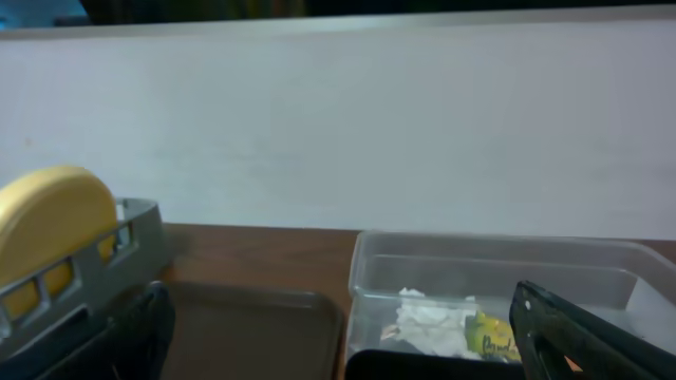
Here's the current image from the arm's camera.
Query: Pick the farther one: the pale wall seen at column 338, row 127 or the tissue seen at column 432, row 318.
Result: the pale wall
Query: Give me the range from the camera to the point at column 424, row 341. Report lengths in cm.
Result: 35.6 cm
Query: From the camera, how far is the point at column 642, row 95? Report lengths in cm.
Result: 53.5 cm
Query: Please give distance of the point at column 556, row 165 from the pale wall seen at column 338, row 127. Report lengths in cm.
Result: 37.8 cm
